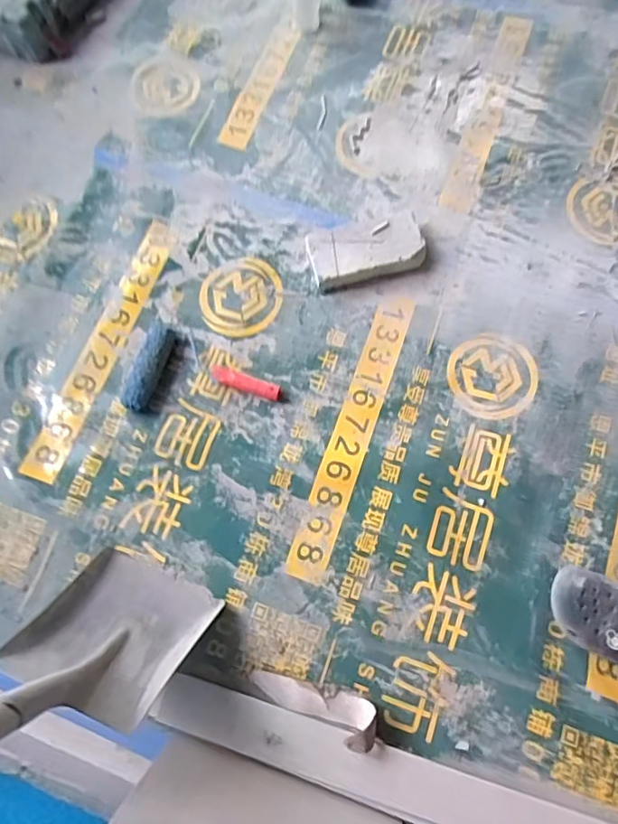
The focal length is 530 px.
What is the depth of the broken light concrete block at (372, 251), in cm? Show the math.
Edge pixels: (309, 264), (424, 237)
Physical size ≈ 22.5 cm
Apparent size = √((424 - 309)² + (264 - 237)²) = 118 px
Depth = focal length × physical size / apparent size = 530 × 22.5 / 118 = 101.1 cm
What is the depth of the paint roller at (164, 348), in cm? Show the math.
Edge pixels: (147, 329), (279, 402)
Physical size ≈ 26.6 cm
Apparent size = √((279 - 147)² + (402 - 329)²) = 151 px
Depth = focal length × physical size / apparent size = 530 × 26.6 / 151 = 93.4 cm
